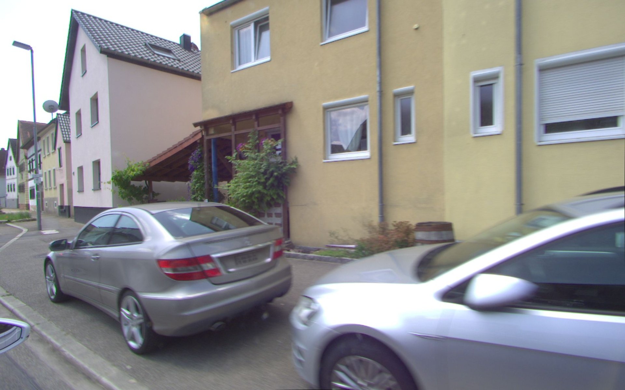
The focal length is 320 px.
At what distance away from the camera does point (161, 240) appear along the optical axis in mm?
3043

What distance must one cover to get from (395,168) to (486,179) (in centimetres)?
172

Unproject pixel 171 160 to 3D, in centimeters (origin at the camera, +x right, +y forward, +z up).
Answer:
(-516, 1165, 144)

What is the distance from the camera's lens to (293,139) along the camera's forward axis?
322 inches

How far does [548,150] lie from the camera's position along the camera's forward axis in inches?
216

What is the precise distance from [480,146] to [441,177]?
868 mm

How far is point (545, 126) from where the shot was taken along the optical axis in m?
5.57

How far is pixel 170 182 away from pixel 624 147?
14.6 m

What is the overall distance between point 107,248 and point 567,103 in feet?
23.5

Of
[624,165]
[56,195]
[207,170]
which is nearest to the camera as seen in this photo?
[624,165]

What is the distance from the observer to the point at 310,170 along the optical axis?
798 cm

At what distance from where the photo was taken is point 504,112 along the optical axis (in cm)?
581

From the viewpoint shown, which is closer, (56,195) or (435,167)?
(435,167)

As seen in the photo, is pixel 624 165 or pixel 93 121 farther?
pixel 93 121

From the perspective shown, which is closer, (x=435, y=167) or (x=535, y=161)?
(x=535, y=161)

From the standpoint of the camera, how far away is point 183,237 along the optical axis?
2.98 metres

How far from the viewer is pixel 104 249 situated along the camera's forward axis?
11.7 feet

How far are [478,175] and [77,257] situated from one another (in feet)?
21.5

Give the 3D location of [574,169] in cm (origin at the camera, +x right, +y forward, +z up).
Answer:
(433, 531, 50)

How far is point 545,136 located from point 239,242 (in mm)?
5567

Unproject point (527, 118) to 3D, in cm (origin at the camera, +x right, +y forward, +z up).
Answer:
(376, 561, 140)

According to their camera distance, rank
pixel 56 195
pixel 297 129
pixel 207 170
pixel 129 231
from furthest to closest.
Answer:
1. pixel 56 195
2. pixel 207 170
3. pixel 297 129
4. pixel 129 231

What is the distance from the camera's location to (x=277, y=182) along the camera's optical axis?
8.02 m
